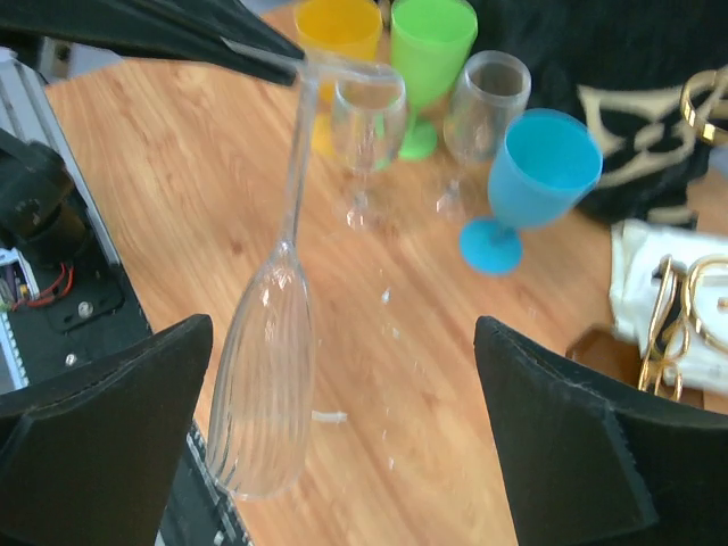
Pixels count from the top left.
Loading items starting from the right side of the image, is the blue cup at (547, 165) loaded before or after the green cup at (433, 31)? before
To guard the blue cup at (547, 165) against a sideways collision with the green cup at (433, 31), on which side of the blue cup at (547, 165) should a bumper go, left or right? left
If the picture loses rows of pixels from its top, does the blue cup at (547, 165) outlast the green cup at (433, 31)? yes
